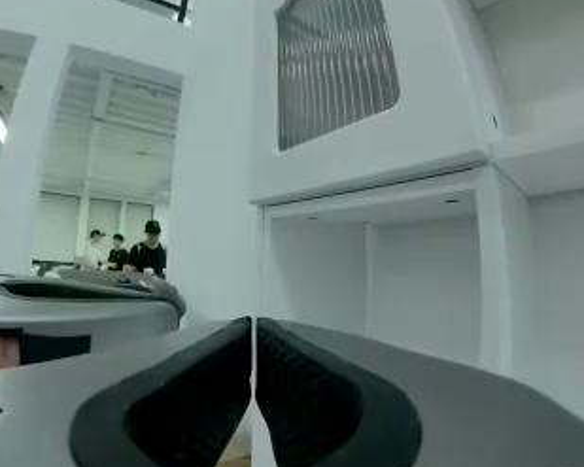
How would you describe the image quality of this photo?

Slightly soft, with a cool tint

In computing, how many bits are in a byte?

Eight

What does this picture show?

A gripper's two dark fingertips meet in front of a white cabinet with open compartments, while a few people stand in the background on the left.

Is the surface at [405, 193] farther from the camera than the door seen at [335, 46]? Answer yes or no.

No

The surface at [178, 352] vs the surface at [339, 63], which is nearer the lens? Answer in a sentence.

Of the surface at [178, 352] and the surface at [339, 63], the camera is closer to the surface at [178, 352].

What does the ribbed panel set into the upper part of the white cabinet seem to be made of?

It looks like ribbed glass or clear plastic.

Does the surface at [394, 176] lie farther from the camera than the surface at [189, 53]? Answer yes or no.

No

